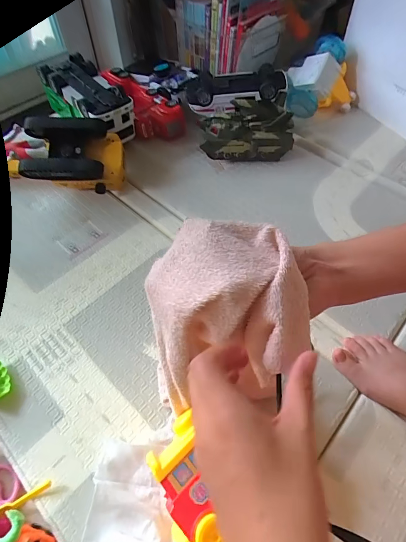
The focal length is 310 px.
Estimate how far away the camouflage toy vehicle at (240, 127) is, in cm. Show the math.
Endpoints: (198, 124), (294, 124)
Actual size ~ 20.5 cm
Size in the image = 294 - 198 = 96 px
Depth = focal length * actual size / size in the image = 310 * 20.5 / 96 = 66.2 cm
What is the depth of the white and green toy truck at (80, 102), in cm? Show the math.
Endpoints: (45, 63), (134, 138)
Actual size ~ 24.6 cm
Size in the image = sqrt((134 - 45)**2 + (138 - 63)**2) = 116 px
Depth = focal length * actual size / size in the image = 310 * 24.6 / 116 = 65.7 cm
